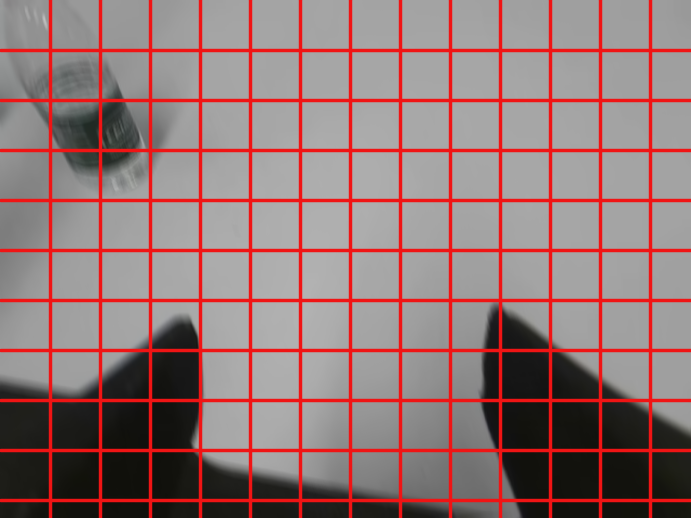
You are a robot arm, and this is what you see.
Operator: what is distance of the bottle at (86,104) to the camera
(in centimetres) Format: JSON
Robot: {"result_cm": 36.5}
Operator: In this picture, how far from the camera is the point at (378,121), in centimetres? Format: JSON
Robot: {"result_cm": 47.5}
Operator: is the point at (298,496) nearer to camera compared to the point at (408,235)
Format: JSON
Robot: {"result": true}
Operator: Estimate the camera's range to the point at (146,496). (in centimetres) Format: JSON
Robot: {"result_cm": 9.1}
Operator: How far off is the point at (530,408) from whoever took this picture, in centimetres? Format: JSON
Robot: {"result_cm": 9.6}
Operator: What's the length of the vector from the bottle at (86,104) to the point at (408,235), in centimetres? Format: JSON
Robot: {"result_cm": 24.4}
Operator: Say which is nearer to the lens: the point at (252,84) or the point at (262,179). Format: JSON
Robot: {"result": "point at (262,179)"}
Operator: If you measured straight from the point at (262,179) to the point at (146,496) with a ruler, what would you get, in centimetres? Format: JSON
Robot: {"result_cm": 35.9}
